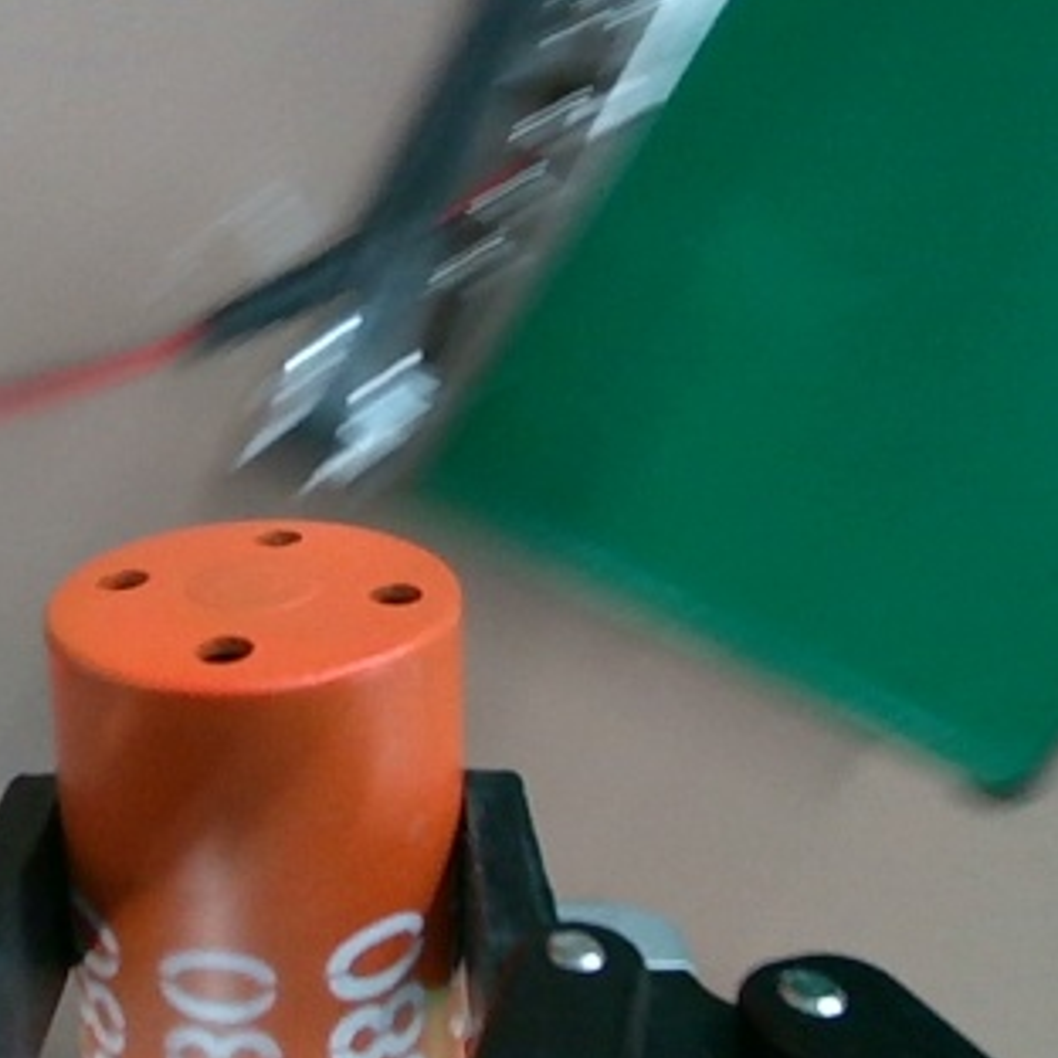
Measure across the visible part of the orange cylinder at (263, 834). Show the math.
Actual size ≈ 4.2 cm
Endpoints: (66, 839), (456, 831)
Size in pixels = √((456 - 66)² + (839 - 831)²) = 390 px
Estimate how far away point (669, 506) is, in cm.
24.4
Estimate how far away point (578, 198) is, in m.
0.227
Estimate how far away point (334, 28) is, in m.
0.281
